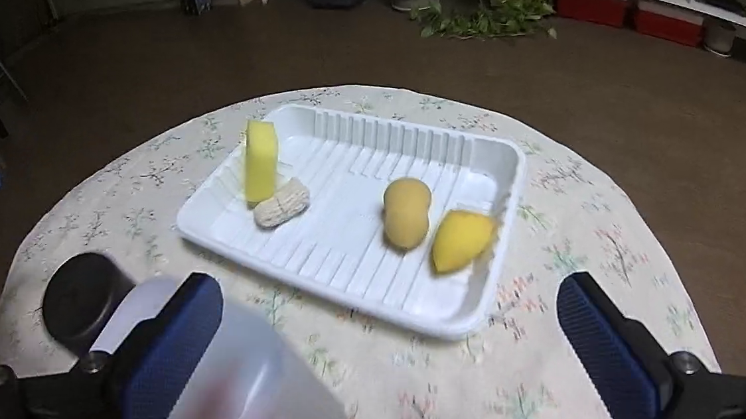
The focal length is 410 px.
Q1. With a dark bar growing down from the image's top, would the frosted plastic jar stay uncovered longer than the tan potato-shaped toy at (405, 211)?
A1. Yes.

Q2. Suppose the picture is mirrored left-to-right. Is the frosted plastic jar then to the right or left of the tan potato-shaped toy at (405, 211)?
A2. Right.

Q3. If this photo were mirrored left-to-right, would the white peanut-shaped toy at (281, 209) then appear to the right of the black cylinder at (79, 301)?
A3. No.

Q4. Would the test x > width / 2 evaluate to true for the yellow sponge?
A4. No.

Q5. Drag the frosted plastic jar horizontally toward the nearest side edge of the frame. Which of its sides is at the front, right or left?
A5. Left.

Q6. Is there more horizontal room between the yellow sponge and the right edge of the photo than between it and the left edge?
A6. Yes.

